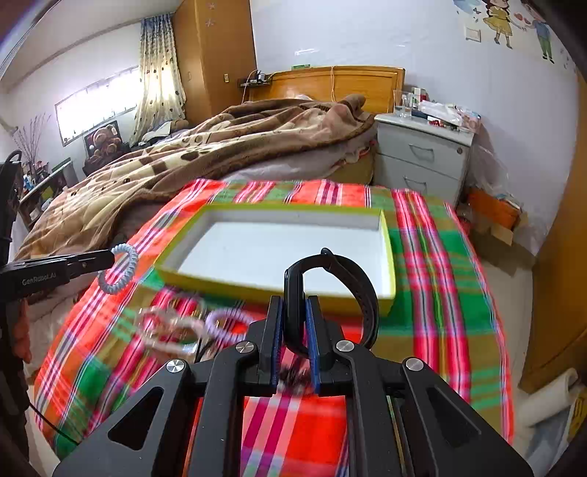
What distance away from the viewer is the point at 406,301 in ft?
0.70

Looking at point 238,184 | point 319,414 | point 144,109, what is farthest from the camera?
point 144,109

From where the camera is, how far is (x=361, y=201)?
1.183 ft

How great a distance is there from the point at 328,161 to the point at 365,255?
0.55 m

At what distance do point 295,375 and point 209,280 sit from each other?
129mm

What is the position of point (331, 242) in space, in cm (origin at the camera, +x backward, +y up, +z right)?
(-29.7, 0.5, 5.3)

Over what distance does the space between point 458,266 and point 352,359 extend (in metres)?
0.26

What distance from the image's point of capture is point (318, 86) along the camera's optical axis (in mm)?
1253

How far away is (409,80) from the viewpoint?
887 mm

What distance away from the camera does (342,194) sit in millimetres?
383

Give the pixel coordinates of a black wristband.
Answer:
[330,294]

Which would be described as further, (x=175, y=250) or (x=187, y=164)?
(x=187, y=164)

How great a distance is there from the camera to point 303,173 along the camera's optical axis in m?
0.68

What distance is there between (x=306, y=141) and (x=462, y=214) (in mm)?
761

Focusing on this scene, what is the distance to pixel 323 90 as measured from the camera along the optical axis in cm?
123.4

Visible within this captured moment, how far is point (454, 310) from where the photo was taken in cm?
19.5

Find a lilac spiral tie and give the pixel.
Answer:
[229, 323]

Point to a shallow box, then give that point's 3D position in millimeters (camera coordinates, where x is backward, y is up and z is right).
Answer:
(389,257), at (-228, -12, 105)

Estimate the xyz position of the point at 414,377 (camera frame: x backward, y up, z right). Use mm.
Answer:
(-56, -42, 39)

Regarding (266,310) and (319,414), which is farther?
(266,310)
